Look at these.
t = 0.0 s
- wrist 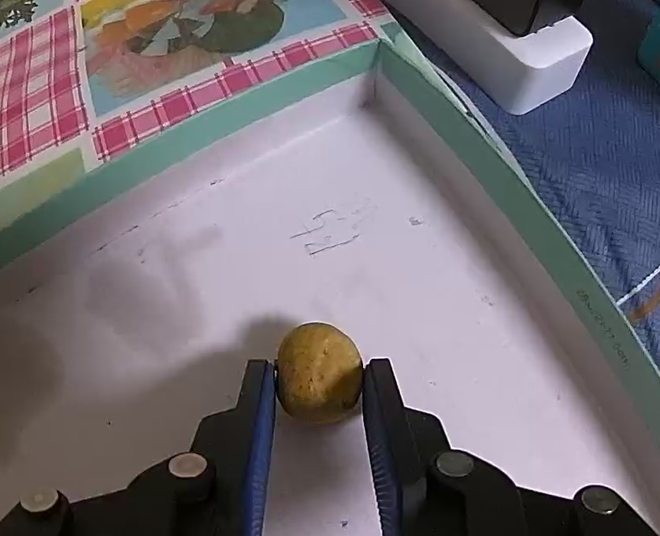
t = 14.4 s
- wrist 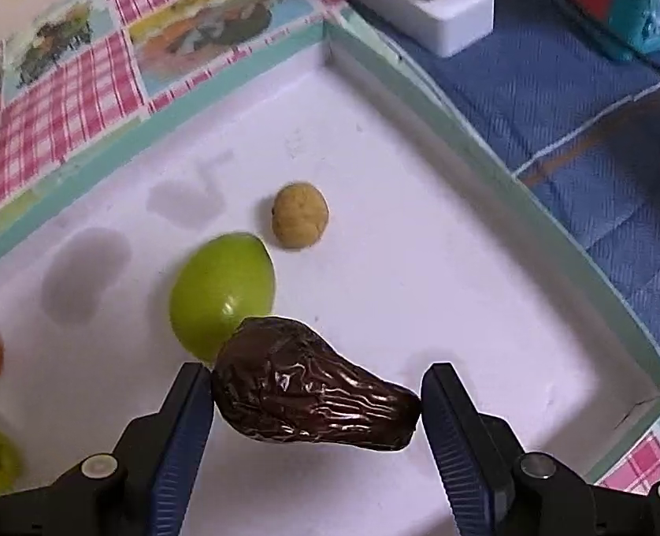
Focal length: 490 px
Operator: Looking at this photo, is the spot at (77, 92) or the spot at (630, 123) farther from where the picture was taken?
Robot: the spot at (77, 92)
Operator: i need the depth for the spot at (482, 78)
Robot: roughly 23.7 centimeters
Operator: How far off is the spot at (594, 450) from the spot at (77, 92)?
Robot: roughly 36.0 centimeters
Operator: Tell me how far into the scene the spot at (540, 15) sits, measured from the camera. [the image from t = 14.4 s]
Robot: roughly 25.1 centimeters
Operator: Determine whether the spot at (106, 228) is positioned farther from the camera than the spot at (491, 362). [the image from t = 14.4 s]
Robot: yes
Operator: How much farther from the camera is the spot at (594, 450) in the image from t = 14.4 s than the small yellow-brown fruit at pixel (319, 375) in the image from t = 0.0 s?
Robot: 3.5 centimeters
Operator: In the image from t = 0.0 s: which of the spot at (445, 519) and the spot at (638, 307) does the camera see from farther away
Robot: the spot at (638, 307)
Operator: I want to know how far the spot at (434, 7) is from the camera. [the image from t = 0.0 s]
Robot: roughly 18.6 centimeters
